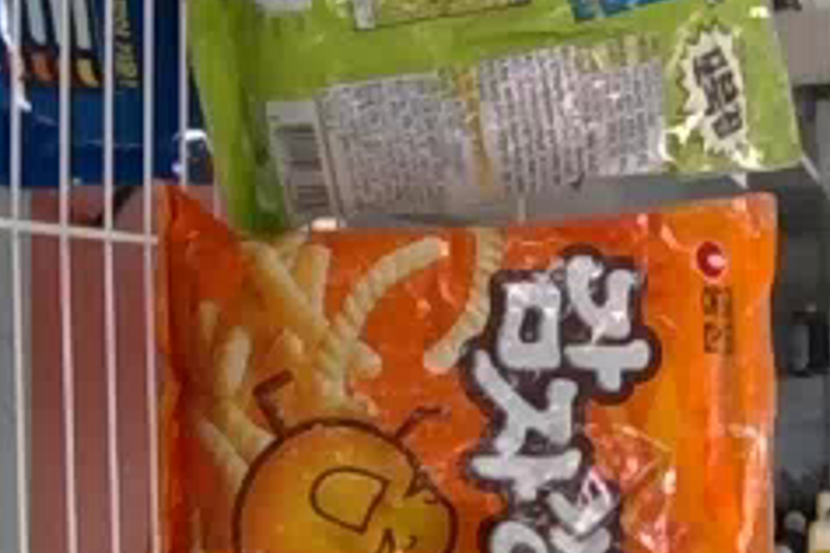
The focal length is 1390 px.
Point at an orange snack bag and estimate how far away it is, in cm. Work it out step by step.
Location: (429, 421)
Edges: (162, 428), (772, 428)
Apparent size = 772 − 162 = 610 px
Real size ≈ 21.5 cm
Depth = focal length × real size ÷ apparent size = 1390 × 21.5 ÷ 610 = 49.0 cm
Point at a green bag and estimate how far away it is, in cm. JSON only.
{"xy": [481, 1], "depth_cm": 50.2}
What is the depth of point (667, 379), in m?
0.48
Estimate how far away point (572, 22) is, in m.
0.51
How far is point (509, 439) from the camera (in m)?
0.47
